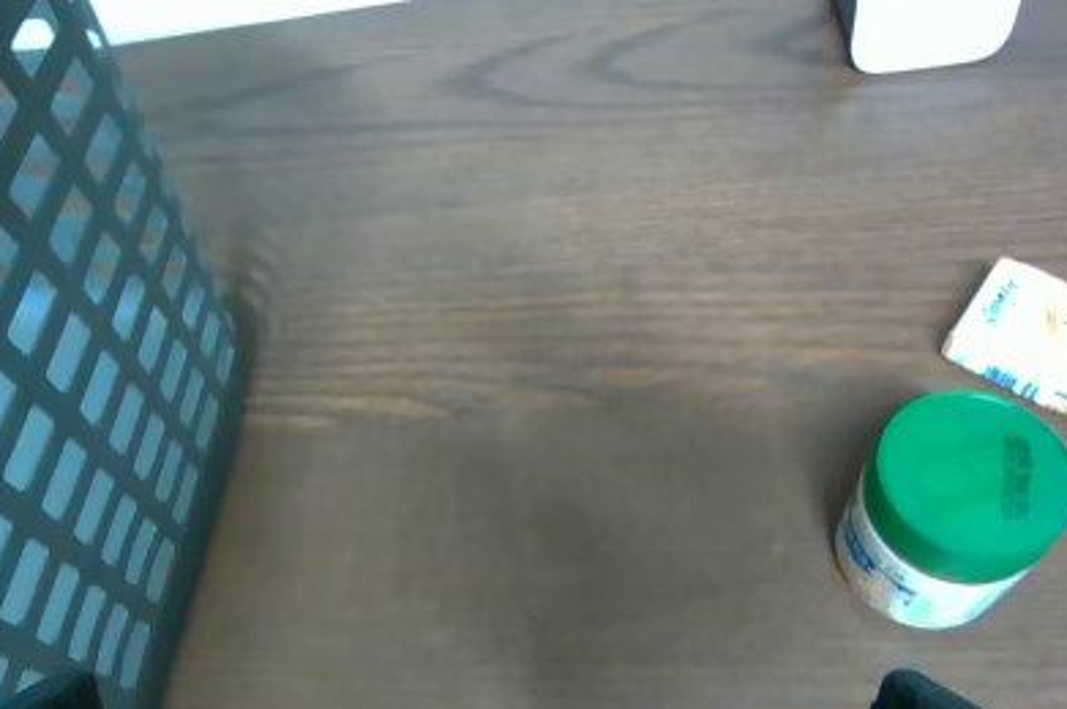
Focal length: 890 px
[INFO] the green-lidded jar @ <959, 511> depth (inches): 12
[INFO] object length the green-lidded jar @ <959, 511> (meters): 0.10
